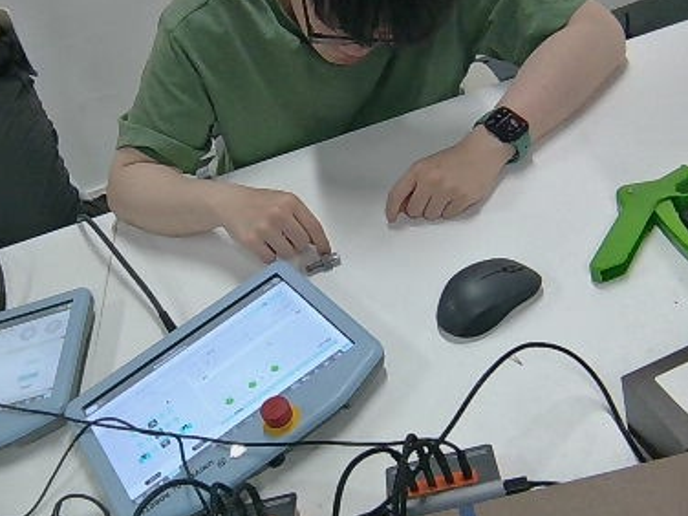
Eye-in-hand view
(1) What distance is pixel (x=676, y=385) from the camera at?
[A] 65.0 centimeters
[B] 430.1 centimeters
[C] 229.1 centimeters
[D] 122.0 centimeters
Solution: [A] 65.0 centimeters
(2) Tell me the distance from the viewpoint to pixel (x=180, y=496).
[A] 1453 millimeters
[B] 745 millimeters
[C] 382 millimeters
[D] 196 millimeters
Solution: [B] 745 millimeters
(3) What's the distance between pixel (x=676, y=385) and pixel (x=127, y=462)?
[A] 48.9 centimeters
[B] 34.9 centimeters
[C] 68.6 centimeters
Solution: [A] 48.9 centimeters
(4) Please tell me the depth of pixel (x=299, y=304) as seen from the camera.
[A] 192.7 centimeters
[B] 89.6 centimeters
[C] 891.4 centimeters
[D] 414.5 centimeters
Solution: [B] 89.6 centimeters
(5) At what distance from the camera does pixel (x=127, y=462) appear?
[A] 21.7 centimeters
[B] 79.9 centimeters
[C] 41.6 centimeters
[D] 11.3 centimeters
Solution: [B] 79.9 centimeters
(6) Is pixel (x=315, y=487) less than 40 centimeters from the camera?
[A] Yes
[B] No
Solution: [B] No
